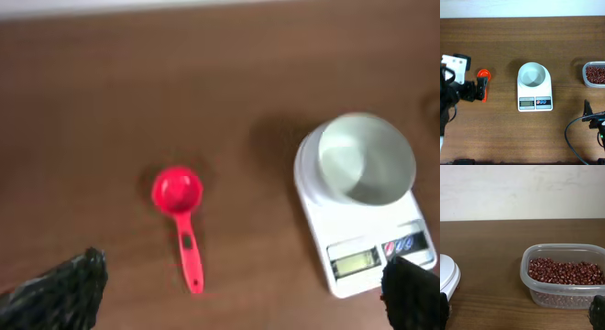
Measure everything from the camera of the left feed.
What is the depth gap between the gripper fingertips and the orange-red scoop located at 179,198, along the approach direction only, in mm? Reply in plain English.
The orange-red scoop located at 179,198 lies ahead of the gripper tips, along the gripper axis, by 255 mm.
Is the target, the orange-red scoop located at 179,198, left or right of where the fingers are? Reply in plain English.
Horizontally, the orange-red scoop located at 179,198 is offset from the gripper to the left.
